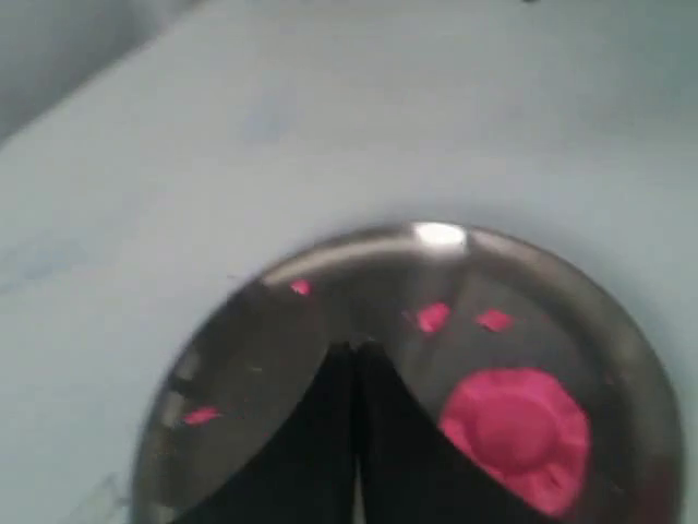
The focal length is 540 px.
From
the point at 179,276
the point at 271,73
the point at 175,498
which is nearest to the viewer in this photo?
the point at 175,498

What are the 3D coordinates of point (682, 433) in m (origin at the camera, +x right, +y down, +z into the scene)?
(0.151, 0.088, 0.245)

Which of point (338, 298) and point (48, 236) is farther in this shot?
point (48, 236)

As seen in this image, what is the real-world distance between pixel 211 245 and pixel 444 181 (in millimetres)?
189

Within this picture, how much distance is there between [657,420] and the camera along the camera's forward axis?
0.814ft

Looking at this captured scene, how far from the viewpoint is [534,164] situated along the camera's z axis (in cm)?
41.5

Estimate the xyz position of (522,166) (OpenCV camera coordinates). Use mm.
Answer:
(135, -55, 416)

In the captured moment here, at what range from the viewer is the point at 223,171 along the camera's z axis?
490 mm

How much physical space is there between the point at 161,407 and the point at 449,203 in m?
0.238

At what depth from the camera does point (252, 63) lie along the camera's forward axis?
0.644m

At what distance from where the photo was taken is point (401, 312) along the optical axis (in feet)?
1.100

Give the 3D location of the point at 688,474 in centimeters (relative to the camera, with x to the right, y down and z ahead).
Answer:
(14.8, 10.3, 23.5)

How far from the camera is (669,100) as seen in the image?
0.438m

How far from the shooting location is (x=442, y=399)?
0.941ft

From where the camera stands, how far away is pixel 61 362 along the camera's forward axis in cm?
35.7

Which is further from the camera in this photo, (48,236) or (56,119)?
(56,119)

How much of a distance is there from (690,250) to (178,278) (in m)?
0.339

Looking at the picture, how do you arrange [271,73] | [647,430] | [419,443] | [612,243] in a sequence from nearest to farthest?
[419,443], [647,430], [612,243], [271,73]

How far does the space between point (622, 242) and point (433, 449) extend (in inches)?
12.22

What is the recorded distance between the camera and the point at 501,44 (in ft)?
1.850

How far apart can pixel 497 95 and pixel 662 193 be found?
18.0cm

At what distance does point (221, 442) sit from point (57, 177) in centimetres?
37.1

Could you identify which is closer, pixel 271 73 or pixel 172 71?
pixel 271 73
